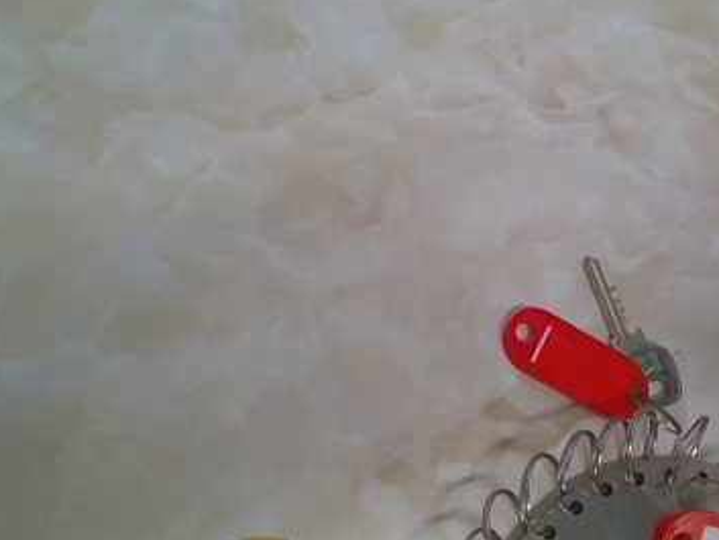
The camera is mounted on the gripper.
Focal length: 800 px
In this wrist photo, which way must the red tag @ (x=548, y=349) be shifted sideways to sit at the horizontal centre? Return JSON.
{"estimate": "left"}
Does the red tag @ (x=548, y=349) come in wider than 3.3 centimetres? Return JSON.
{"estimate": false}
